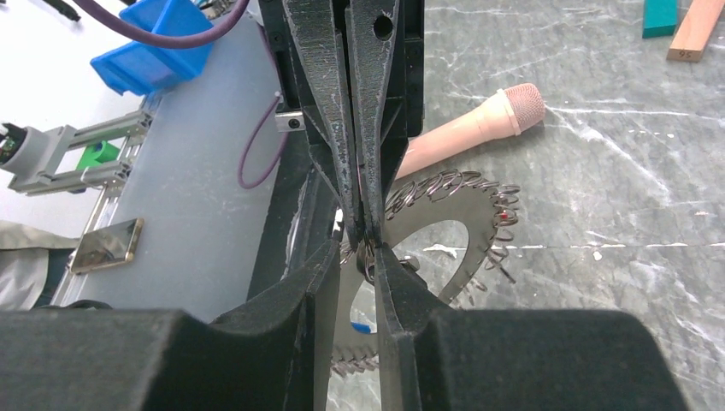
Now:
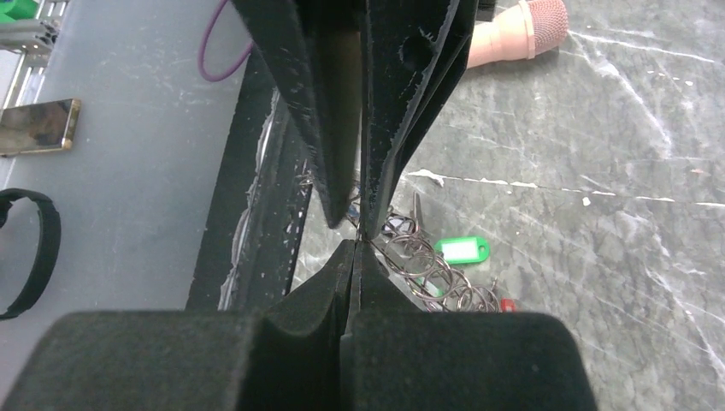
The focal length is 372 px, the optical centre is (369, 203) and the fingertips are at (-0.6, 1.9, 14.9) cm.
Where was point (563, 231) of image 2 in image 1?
[581, 288]
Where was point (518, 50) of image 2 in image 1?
[504, 129]
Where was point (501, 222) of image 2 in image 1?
[517, 285]
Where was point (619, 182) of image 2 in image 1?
[626, 233]
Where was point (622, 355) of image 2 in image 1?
out of view
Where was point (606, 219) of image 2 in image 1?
[622, 271]
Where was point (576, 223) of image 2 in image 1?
[592, 278]
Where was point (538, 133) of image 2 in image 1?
[538, 197]
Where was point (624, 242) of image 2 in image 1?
[646, 293]
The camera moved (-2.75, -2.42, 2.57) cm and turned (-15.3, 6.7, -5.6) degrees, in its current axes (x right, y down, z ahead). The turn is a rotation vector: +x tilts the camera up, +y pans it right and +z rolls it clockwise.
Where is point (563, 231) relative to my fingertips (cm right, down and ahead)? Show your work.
Match in image 1: (581, 288)
Lens distortion: small
With the camera's turn undone = (581, 288) rotated by (15.3, -6.7, 5.6) degrees = (518, 202)
Shift in x = 518 - 563 = -45 px
Pixels from centre = 518 - 369 = 149 px
Depth = (focal length * move right - pixels from centre * move ahead) / shift = (372 * (-2.75) - 149 * 2.57) / (-45) = (-1023 - 382.93) / (-45) = -1405.93 / (-45) = 31.2 cm
Right of the camera ~ 16.5 cm
Down from the camera ~ 2.3 cm
From the fingertips = (right, down, depth) - fingertips = (16.5, 2.3, 31.2) - (-0.6, 1.9, 14.9) = (17.1, 0.4, 16.3) cm
Would closing now pinch that exact spot? no
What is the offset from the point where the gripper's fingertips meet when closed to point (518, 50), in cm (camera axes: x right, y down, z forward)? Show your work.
Match in image 1: (504, 129)
Lens distortion: small
With the camera's turn undone = (504, 129) rotated by (15.3, -6.7, 5.6) degrees = (478, 35)
Shift in x = 478 - 518 = -40 px
Pixels from centre = 478 - 369 = 109 px
Depth = (focal length * move right - pixels from centre * move ahead) / shift = (372 * (-2.75) - 109 * 2.57) / (-40) = (-1023 - 280.13) / (-40) = -1303.13 / (-40) = 32.6 cm
Right of the camera ~ 13.2 cm
Down from the camera ~ -13.5 cm
From the fingertips = (right, down, depth) - fingertips = (13.2, -13.5, 32.6) - (-0.6, 1.9, 14.9) = (13.8, -15.4, 17.7) cm
Would closing now pinch that exact spot? no
